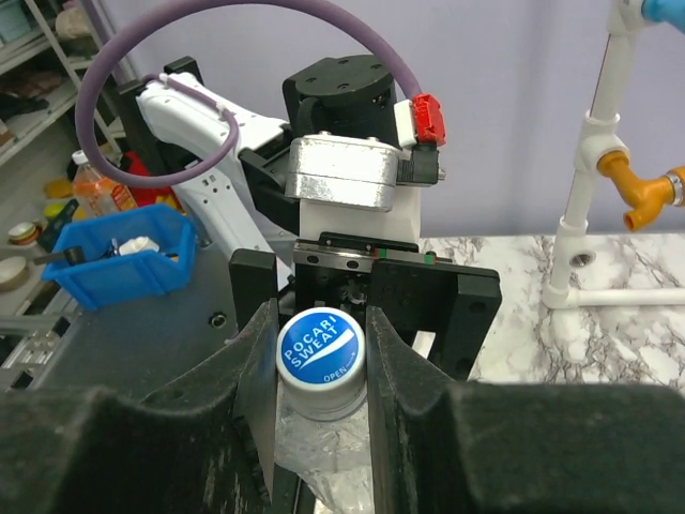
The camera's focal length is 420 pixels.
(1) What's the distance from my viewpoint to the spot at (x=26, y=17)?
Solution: Roughly 187.3 centimeters.
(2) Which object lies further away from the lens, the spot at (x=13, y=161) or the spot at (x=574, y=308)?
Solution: Looks like the spot at (x=13, y=161).
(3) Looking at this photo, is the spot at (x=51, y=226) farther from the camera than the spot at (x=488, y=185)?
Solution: Yes
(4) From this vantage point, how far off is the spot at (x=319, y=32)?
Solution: About 60.7 centimeters.
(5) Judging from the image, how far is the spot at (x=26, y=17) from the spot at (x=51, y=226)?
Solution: roughly 96.1 centimeters
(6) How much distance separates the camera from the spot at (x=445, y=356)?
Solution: Somewhere near 20.7 centimeters.
